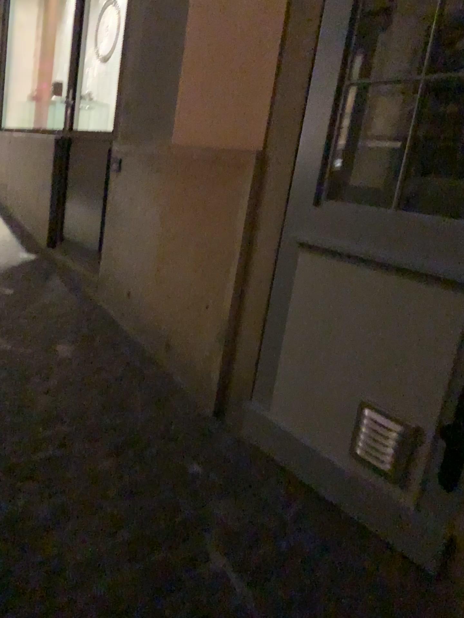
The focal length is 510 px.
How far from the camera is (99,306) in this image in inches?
121

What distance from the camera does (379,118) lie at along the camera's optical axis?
1.65 m

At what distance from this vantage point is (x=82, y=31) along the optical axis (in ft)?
11.6

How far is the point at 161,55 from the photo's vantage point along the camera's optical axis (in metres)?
2.55

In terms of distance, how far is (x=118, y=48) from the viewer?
3.02 meters

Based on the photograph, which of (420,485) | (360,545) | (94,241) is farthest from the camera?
(94,241)

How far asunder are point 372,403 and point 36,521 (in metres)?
1.06

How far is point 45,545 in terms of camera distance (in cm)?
143

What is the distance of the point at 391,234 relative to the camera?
5.00 feet

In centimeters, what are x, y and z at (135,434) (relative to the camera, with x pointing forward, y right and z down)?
(198, -37, 51)

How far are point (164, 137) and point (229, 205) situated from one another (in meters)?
0.69

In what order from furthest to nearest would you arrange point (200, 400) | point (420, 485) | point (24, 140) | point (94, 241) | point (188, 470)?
point (24, 140)
point (94, 241)
point (200, 400)
point (188, 470)
point (420, 485)

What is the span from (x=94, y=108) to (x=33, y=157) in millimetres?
820

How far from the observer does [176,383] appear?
2.40 metres

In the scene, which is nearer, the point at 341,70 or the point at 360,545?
the point at 360,545

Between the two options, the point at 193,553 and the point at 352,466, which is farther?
the point at 352,466

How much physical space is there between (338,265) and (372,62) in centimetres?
67

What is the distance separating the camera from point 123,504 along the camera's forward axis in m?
1.63

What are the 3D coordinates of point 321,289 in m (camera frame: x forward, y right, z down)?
(1.73, 0.30, -0.04)

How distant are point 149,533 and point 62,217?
8.94ft

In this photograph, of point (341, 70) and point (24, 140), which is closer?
point (341, 70)

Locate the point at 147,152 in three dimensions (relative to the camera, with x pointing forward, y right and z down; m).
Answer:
(2.63, -0.43, -0.77)

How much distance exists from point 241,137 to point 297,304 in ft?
2.36
